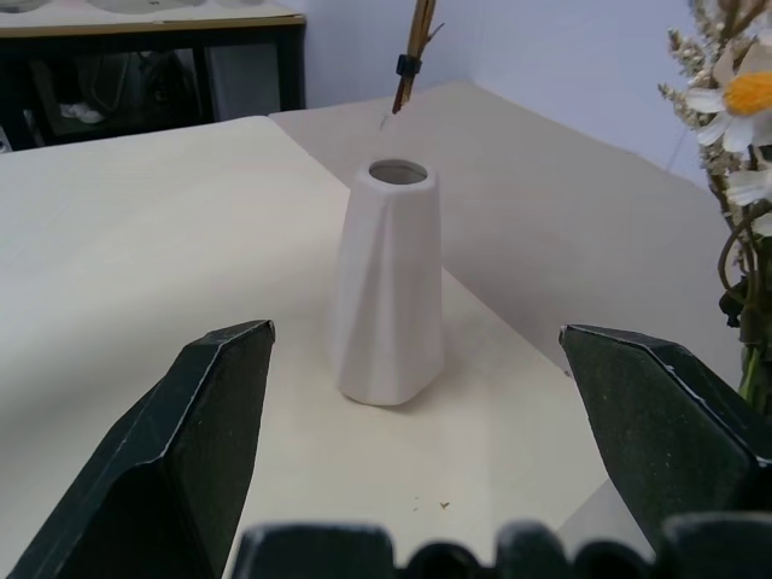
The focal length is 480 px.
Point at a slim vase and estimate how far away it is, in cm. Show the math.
Position in the image: (387, 310)
Opposite edges: (388, 159), (388, 404)
Size in pixels = 404 - 159 = 245 px
Actual size ≈ 14.8 cm
Depth = focal length * actual size / size in pixels = 480 * 14.8 / 245 = 29.0 cm
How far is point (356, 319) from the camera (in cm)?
27.1
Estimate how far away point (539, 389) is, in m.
0.34
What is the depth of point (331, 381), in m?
0.33
